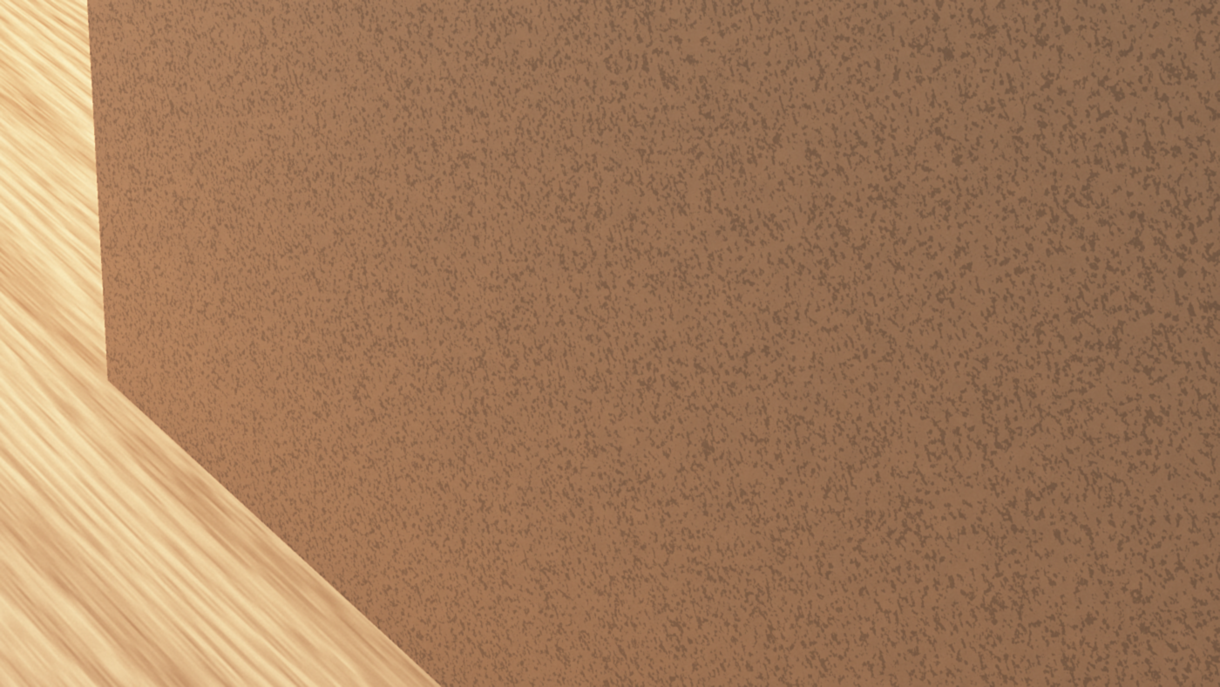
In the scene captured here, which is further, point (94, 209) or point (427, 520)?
point (94, 209)

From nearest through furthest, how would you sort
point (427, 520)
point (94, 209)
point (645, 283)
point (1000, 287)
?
point (1000, 287) → point (645, 283) → point (427, 520) → point (94, 209)

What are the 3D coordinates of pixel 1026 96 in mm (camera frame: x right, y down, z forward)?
(43, -26, 275)

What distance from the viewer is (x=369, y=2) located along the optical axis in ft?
1.259

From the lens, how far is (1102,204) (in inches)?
10.60

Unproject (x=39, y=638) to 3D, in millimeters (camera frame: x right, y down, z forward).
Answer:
(-92, 47, 425)

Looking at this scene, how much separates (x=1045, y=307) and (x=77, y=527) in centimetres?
22.6

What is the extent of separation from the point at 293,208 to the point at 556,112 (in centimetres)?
8.3

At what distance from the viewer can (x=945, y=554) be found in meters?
0.304

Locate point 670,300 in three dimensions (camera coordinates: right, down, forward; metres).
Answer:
(0.008, -0.006, 0.338)

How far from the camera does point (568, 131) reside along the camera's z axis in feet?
1.143

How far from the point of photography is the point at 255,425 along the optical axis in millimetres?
452

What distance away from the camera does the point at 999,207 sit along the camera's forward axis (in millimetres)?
282

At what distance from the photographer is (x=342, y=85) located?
39.7 cm

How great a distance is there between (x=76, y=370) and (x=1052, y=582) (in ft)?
0.864

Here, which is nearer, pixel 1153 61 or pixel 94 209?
pixel 1153 61

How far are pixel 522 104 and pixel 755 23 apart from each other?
55 mm

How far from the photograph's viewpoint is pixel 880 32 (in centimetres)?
29.1

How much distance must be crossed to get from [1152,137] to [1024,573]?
57 millimetres

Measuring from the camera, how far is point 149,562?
44.7 cm

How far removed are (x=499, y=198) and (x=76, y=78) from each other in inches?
11.54

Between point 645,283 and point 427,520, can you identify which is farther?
point 427,520

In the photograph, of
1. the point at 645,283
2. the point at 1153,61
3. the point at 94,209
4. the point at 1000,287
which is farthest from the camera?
the point at 94,209
